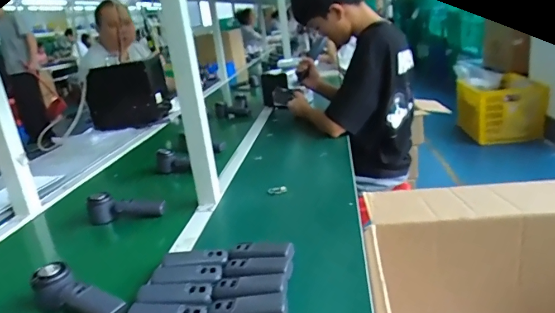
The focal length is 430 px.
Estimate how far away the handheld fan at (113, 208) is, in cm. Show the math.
Opposite edges: (87, 212), (164, 201)
Actual size ≈ 16.7 cm
Size in pixels = √((164 - 87)² + (212 - 201)²) = 78 px
Depth = focal length · actual size / size in pixels = 430 · 16.7 / 78 = 92.1 cm
